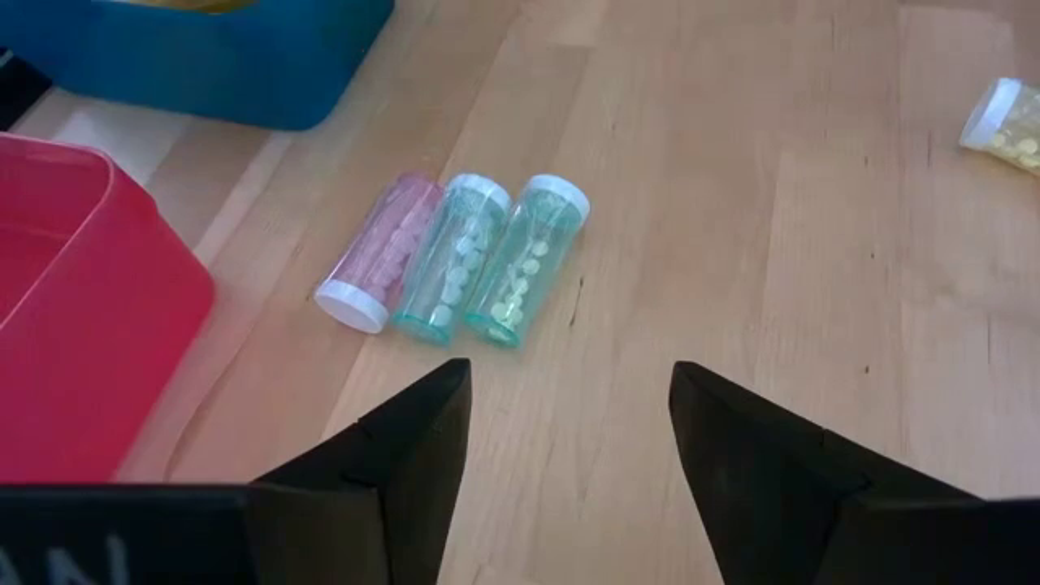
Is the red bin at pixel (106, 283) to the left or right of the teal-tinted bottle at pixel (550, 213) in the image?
Left
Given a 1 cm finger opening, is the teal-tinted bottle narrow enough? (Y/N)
N
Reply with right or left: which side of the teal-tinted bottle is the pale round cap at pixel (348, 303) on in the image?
Left
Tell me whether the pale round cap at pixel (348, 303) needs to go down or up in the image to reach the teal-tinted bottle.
Up
